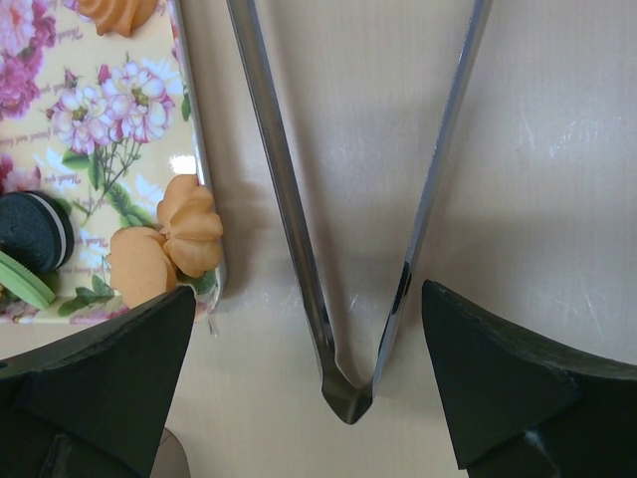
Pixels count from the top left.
When the gripper slides sideways to push the orange flower-shaped cookie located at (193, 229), which side of the gripper leads, right or left, from the camera's view?
left
From the camera's view, is it false that the orange flower-shaped cookie is to the right of the gripper?
yes
Does moving the floral tray located at (101, 126) to the image centre require increasing its x-coordinate?
yes
